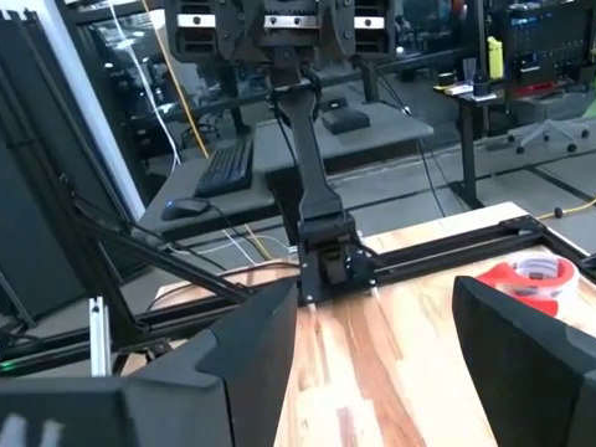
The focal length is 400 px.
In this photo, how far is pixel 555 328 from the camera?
6.9 centimetres

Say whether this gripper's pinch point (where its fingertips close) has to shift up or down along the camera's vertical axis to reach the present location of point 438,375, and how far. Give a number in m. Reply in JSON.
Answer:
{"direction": "down", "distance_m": 0.171}

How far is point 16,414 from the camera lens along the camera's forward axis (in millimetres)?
38

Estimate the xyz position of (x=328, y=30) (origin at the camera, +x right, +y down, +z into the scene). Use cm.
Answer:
(2.7, -16.8, 34.8)

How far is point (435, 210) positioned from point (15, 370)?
8.656 feet

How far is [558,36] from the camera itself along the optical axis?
1995mm

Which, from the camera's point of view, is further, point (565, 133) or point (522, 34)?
point (565, 133)

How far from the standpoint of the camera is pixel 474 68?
2614 millimetres

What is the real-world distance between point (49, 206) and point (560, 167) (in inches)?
138.80

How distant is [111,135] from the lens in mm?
3339

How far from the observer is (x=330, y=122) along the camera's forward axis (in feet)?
3.861

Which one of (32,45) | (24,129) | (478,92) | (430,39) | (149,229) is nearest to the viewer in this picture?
(24,129)

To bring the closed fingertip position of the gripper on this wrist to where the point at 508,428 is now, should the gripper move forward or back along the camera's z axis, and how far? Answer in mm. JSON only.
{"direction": "back", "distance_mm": 33}

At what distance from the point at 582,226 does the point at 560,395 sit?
9.026 ft

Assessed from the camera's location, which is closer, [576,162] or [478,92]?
[478,92]

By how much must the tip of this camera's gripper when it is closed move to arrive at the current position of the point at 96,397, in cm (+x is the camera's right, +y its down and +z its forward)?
(-4.0, -0.3, -7.1)

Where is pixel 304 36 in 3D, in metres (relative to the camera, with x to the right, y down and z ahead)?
(0.007, -0.163, 0.351)

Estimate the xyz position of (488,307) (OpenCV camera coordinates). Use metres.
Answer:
(0.040, 0.018, 0.080)

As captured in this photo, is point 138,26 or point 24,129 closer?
point 24,129

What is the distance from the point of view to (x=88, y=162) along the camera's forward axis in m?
3.100

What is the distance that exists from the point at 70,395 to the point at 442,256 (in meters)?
0.717

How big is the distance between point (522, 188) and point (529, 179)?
7.78 inches

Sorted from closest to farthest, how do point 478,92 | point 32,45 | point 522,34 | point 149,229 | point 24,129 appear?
point 24,129, point 149,229, point 522,34, point 478,92, point 32,45

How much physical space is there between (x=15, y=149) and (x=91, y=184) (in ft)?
9.219

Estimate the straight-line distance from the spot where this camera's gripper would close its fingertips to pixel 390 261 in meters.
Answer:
0.632

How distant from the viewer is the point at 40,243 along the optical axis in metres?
2.757

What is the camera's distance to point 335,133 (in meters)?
1.161
